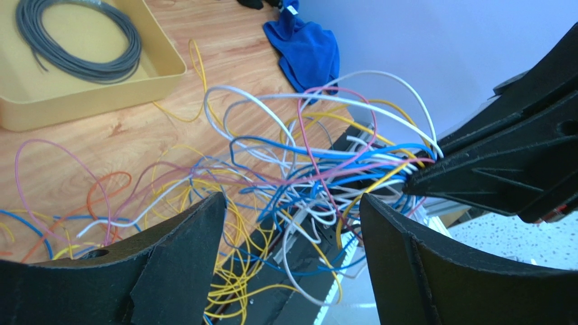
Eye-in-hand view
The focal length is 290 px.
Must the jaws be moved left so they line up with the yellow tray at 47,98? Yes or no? yes
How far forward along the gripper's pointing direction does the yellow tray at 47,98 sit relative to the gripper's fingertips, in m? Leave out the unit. 0.122
